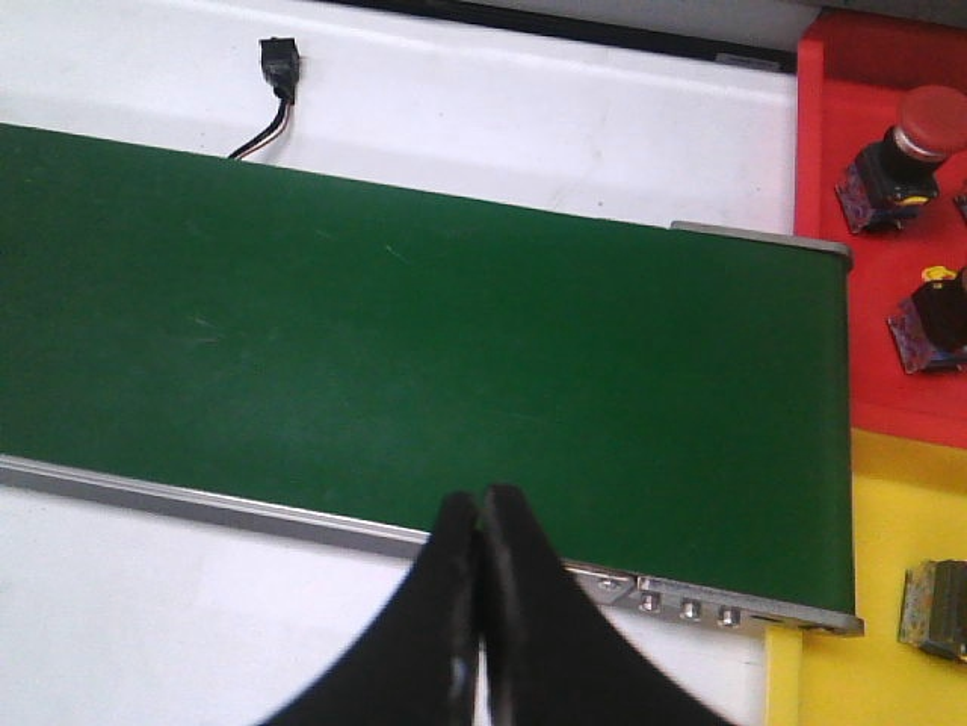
### To center the gripper on the red tray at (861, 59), go left or right?
right

### how much distance between gripper fingers and the red-capped button
(in inches) Digits only.
13.1

### find the forward offset of the red tray from the fingertips along the gripper's axis
(in inches) Digits only.
14.4

### Operator here: in the gripper camera, should I jog up or down to aim at the red tray?
up

